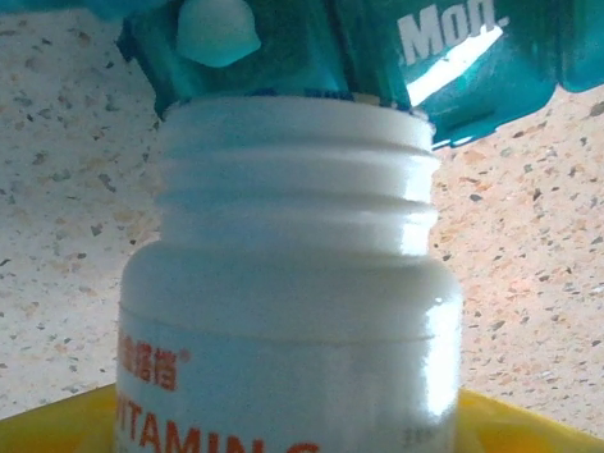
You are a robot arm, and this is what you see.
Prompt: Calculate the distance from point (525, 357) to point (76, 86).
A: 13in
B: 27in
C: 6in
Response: C

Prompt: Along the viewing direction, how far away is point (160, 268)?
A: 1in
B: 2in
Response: B

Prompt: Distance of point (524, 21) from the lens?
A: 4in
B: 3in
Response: B

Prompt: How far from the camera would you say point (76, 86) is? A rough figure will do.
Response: 3in

